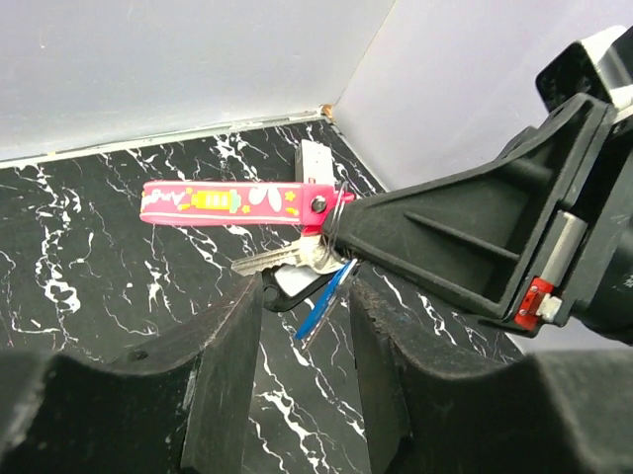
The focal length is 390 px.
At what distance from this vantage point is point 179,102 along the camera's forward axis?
1.874ft

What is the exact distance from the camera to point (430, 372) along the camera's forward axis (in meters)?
0.062

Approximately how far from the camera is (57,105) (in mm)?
458

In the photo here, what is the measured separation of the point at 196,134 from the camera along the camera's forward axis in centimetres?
60.4

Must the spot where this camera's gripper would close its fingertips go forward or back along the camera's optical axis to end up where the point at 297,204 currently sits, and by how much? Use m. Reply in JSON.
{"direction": "forward", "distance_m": 0.021}

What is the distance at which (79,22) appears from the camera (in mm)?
406

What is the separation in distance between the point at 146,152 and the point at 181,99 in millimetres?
97

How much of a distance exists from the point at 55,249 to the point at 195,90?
29.9cm

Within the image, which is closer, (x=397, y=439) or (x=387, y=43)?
(x=397, y=439)

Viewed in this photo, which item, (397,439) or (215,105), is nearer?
(397,439)

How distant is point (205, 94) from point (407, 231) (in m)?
0.517

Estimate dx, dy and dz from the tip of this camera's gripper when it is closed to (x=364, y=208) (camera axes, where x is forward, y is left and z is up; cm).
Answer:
(2.1, -2.6, 3.2)

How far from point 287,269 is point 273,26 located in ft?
1.701

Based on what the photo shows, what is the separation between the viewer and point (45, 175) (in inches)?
18.04

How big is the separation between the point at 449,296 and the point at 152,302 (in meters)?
0.353

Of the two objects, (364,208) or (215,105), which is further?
(215,105)

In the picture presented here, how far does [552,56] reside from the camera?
532mm

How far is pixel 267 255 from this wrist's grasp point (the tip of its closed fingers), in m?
0.030

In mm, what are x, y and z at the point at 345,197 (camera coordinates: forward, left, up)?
(174, -16, 19)

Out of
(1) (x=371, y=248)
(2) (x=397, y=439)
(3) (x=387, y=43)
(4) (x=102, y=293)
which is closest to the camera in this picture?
(2) (x=397, y=439)

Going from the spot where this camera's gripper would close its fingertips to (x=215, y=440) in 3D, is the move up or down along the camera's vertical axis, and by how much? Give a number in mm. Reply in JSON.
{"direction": "down", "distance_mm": 23}

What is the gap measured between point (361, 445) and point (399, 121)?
21.92 inches

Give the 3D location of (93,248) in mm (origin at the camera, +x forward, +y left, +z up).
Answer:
(431, 242, -10)

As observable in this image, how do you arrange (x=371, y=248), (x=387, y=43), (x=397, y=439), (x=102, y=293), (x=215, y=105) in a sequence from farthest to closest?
(x=387, y=43) > (x=215, y=105) > (x=102, y=293) > (x=371, y=248) > (x=397, y=439)

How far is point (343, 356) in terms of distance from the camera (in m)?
0.485

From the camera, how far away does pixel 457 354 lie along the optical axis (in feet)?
0.260

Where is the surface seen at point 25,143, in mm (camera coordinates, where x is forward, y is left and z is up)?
(461, 343, 115)
